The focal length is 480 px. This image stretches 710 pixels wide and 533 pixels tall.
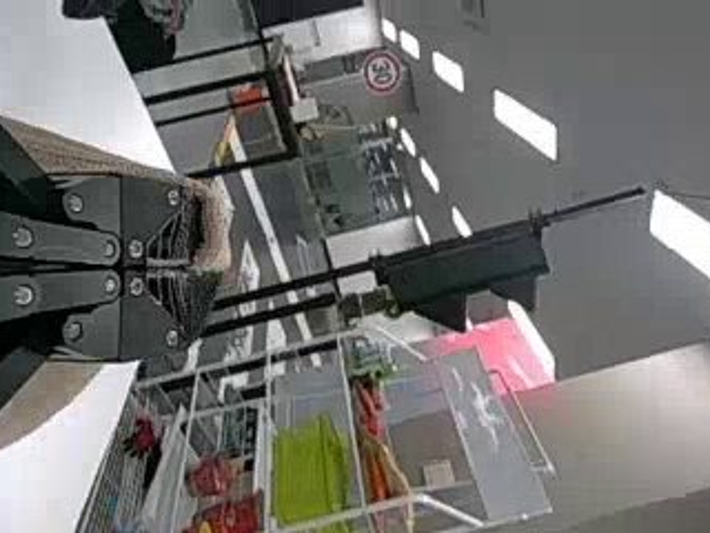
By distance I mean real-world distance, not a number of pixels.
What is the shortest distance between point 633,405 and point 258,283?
3.486 m

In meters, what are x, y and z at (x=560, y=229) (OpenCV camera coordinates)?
(1.767, -0.315, 4.038)

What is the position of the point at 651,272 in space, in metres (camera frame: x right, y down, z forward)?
(1.867, 0.035, 2.915)

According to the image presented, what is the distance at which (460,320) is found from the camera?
2262 mm

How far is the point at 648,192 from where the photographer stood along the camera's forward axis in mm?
2744

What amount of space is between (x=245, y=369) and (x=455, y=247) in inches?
43.70

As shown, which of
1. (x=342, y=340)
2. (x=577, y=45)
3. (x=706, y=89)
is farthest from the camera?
(x=577, y=45)

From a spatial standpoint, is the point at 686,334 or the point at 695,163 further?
the point at 686,334

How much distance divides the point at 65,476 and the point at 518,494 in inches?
55.67

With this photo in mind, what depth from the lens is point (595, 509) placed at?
1789mm

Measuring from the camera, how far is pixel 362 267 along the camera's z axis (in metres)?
2.207

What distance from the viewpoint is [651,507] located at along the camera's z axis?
1.776m

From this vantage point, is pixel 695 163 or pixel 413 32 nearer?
pixel 695 163

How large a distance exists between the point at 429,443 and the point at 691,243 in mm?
1641

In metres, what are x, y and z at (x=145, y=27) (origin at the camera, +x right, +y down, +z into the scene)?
(-0.829, -0.947, 1.942)

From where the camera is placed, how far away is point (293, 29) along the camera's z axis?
9.597 meters

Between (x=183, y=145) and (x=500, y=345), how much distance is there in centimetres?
259.7

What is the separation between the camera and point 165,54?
2048mm

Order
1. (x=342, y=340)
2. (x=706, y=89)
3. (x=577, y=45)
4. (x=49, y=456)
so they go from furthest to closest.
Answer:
(x=577, y=45)
(x=706, y=89)
(x=342, y=340)
(x=49, y=456)

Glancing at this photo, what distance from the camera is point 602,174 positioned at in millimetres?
3188

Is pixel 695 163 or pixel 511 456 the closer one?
pixel 511 456

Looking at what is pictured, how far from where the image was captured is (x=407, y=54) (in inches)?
330.51

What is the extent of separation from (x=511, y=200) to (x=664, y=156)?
2.484 metres
